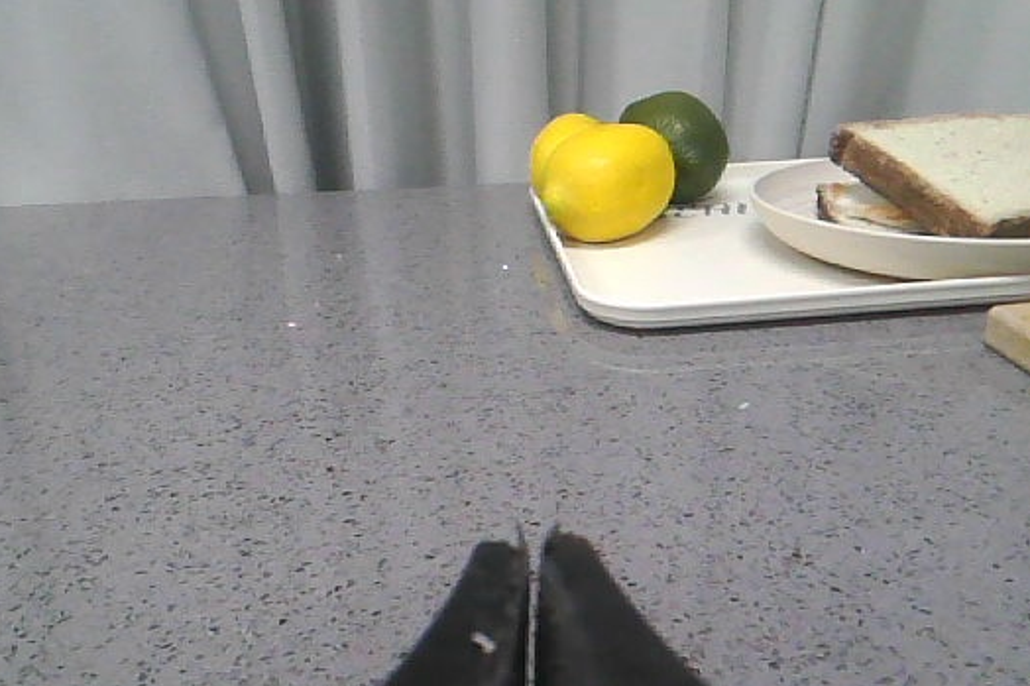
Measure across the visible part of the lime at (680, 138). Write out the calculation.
Physical size ≈ 6.8 cm
Opposite edges: (652, 94), (711, 187)
Size in pixels = sqrt((711 - 652)^2 + (187 - 94)^2) = 110 px
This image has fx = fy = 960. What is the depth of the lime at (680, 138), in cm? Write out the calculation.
Depth = focal length * physical size / size in pixels = 960 * 6.8 / 110 = 59.3 cm
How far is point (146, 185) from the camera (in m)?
0.68
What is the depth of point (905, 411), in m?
0.34
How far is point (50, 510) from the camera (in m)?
0.30
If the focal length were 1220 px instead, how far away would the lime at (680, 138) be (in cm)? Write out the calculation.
Depth = focal length * physical size / size in pixels = 1220 * 6.8 / 110 = 75.4 cm
